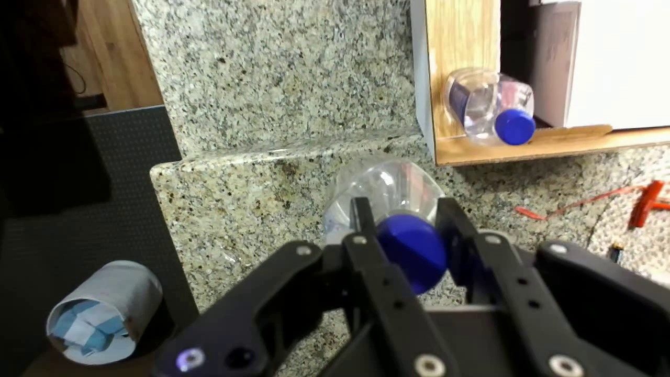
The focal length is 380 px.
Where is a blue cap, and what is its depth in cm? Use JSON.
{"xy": [413, 251], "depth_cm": 14.7}
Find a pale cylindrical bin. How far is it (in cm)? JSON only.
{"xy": [126, 290], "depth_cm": 164.8}
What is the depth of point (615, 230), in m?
0.614
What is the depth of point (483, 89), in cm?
37.8
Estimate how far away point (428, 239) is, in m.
0.147
